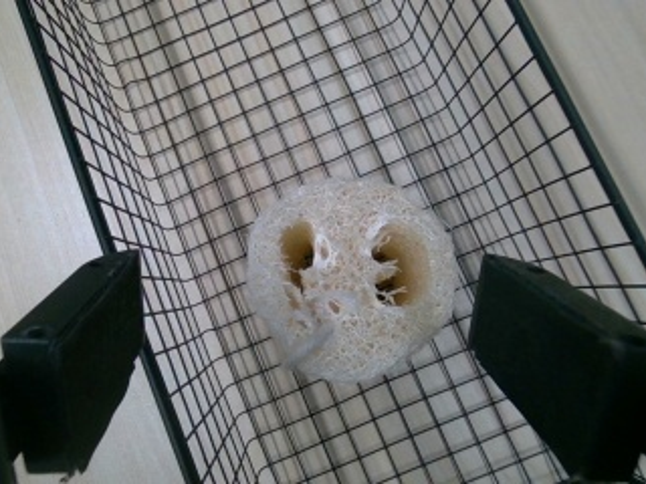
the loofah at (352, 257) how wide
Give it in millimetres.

Maybe 59 millimetres.

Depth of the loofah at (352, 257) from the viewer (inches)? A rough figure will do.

The loofah at (352, 257) sits about 5 inches away.

